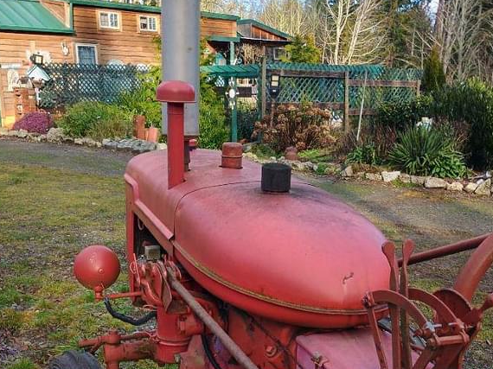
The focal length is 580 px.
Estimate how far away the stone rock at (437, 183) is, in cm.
946.9
